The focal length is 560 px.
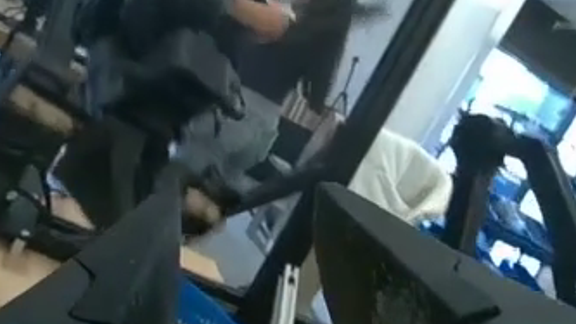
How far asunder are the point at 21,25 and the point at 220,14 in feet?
5.469

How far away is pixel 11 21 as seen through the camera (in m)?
1.759

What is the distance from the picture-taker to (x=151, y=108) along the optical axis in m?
0.362

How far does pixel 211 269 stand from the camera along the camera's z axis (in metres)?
0.852

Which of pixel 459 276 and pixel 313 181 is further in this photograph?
pixel 313 181

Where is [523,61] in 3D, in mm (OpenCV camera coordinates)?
(1755, -773, 4489)

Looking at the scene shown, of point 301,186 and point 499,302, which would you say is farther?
point 301,186

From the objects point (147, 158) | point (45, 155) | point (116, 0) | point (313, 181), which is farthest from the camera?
point (313, 181)

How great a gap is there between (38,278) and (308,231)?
1.062 feet

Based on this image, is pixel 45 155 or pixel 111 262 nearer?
pixel 111 262

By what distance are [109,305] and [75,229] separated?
0.669 meters

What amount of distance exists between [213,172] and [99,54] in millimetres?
122

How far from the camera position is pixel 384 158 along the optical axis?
6.365 feet

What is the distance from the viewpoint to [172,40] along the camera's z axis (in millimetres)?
375

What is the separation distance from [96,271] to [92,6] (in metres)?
0.404

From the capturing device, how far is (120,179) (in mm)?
323

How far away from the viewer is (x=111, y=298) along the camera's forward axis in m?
0.062

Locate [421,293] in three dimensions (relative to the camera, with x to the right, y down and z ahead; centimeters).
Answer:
(1.5, 1.5, 7.1)

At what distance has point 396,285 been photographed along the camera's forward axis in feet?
0.252

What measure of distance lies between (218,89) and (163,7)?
7.3 centimetres

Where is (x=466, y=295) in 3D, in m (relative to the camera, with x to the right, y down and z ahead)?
(0.020, 0.015, 0.069)

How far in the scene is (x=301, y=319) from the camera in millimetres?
811

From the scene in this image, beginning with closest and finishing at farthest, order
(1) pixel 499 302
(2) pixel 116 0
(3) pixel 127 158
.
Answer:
(1) pixel 499 302 → (3) pixel 127 158 → (2) pixel 116 0
